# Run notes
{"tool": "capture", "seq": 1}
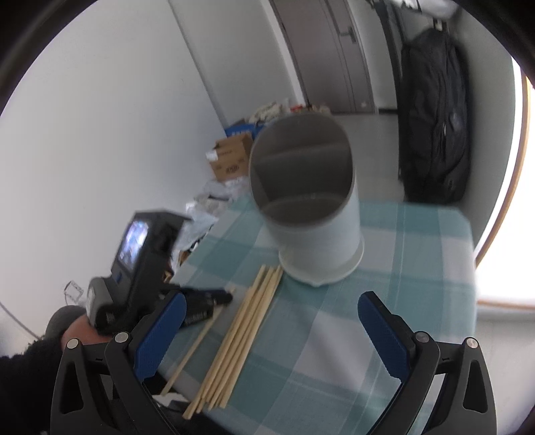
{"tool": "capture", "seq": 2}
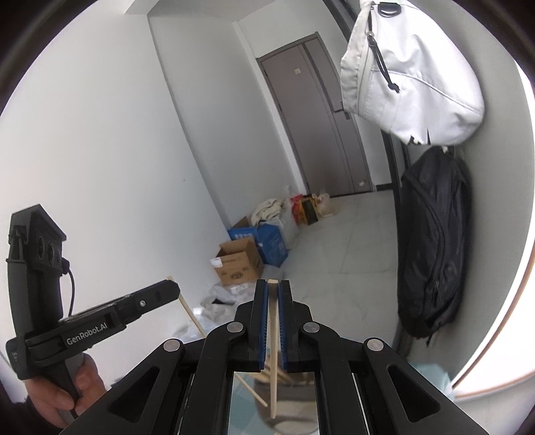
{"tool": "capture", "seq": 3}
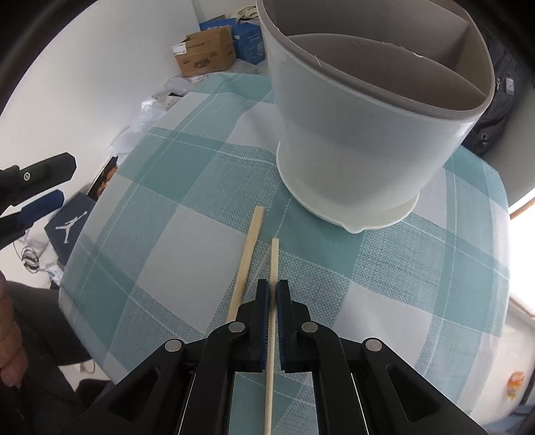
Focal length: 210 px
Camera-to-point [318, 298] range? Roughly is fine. 5 in
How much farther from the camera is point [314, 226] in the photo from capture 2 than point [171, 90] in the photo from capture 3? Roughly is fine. 44 in
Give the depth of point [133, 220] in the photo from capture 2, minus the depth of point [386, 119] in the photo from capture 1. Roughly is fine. -30 in
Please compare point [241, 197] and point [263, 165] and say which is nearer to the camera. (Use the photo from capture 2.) Point [241, 197]
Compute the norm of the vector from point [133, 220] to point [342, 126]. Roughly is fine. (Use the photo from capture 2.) 84 in
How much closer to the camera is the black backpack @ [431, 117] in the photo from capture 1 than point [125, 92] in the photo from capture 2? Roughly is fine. 20 in
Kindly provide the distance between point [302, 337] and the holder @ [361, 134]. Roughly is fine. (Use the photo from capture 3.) 3 in
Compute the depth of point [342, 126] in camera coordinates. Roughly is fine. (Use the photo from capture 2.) 77 in
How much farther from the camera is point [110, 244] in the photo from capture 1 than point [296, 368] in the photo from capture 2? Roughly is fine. 27 in
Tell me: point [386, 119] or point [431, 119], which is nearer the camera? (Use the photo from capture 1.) Point [431, 119]
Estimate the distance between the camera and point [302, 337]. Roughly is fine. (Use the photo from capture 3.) 3 in
